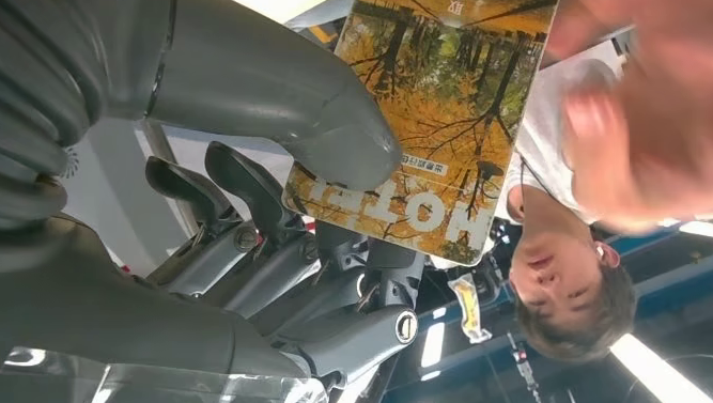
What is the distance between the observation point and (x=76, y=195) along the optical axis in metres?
1.312

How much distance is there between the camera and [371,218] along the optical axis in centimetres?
12.5

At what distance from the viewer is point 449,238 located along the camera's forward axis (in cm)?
12.3

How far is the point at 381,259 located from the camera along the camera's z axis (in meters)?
0.139
